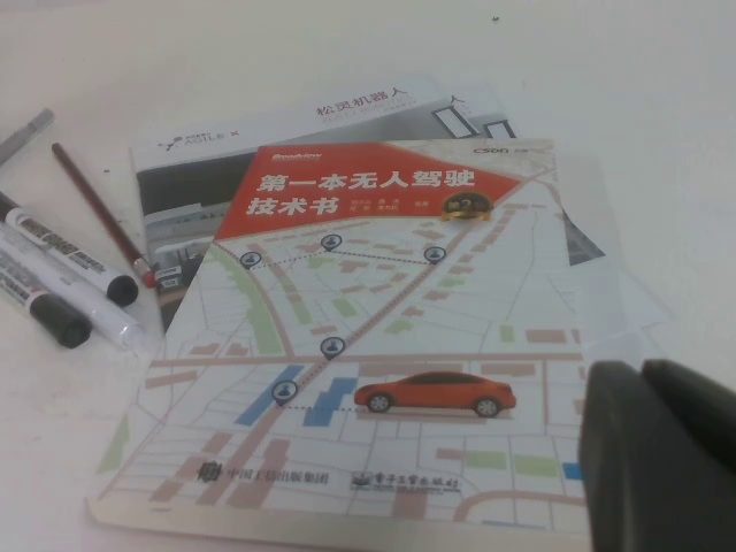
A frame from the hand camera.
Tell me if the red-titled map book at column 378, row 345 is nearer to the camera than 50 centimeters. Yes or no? Yes
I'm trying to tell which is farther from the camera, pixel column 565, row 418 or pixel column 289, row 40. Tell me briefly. Pixel column 289, row 40 is farther.
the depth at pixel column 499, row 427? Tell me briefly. It's about 25.6 centimeters away.
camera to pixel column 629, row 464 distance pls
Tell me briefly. That's 8.4 centimeters.
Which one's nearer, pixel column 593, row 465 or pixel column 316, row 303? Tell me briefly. That's pixel column 593, row 465.
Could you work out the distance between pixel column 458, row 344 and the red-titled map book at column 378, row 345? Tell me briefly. The distance is about 3.3 centimeters.
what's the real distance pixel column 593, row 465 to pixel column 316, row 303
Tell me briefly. Roughly 21.7 centimeters.
